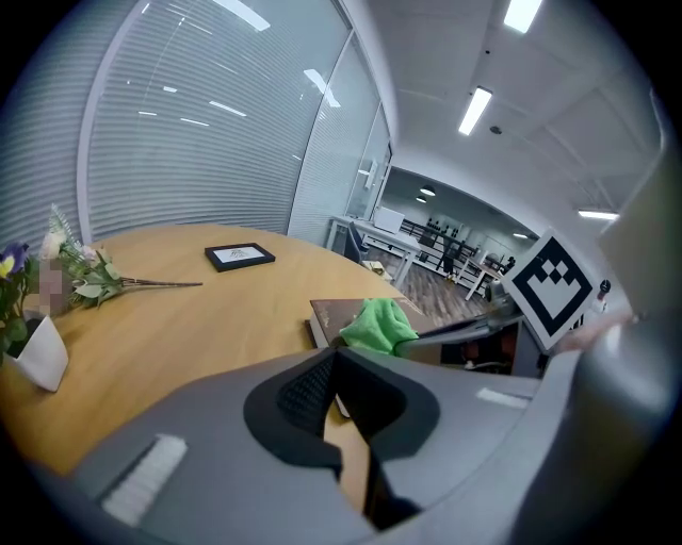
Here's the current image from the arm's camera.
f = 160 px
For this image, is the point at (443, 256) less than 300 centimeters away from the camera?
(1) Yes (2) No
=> (2) No
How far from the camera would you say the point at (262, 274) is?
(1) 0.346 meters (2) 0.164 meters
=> (1) 0.346 meters
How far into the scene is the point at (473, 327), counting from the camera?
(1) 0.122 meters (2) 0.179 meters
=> (1) 0.122 meters
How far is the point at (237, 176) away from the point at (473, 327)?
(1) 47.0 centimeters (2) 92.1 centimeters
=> (2) 92.1 centimeters
